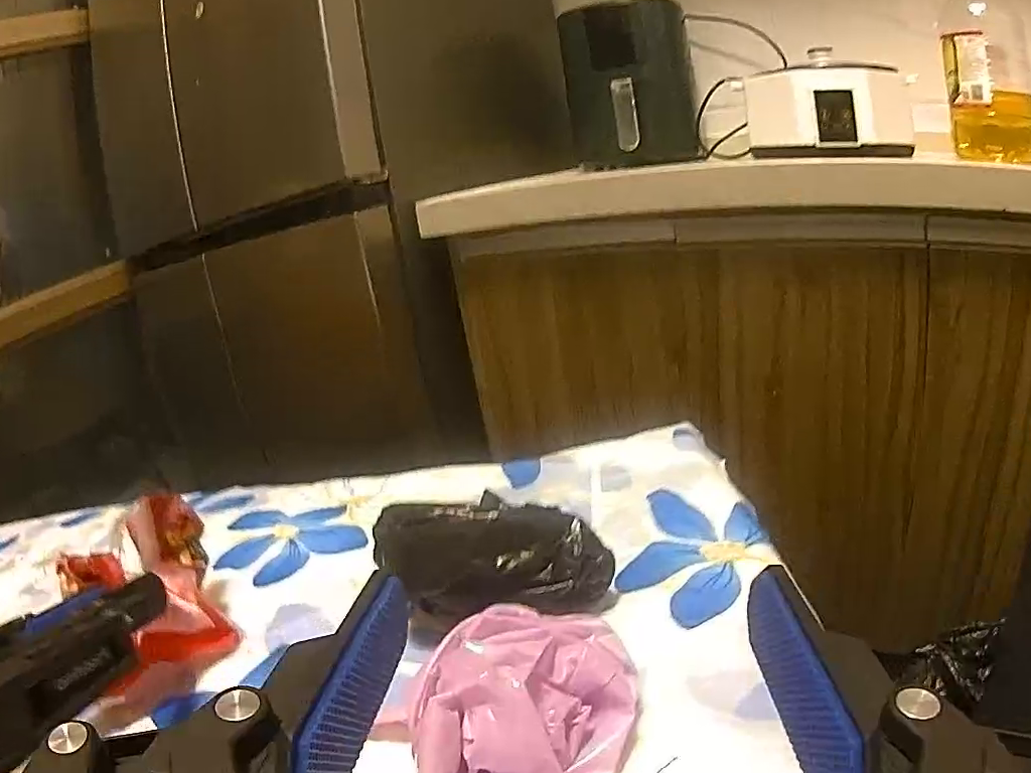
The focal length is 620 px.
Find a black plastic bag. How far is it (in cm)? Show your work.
Pixel: (461, 562)
Endpoints: (380, 567), (603, 545)
Size in the image = sqrt((603 - 380)^2 + (567 - 545)^2) = 224 px
Real size ≈ 9.4 cm
Depth = focal length * real size / size in the image = 620 * 9.4 / 224 = 26.0 cm
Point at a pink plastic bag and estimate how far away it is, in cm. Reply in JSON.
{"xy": [523, 712], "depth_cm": 16.8}
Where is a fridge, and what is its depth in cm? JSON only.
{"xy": [321, 7], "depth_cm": 58.5}
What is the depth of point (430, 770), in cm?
15.7
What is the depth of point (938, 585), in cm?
73.4
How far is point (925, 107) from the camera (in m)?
0.90
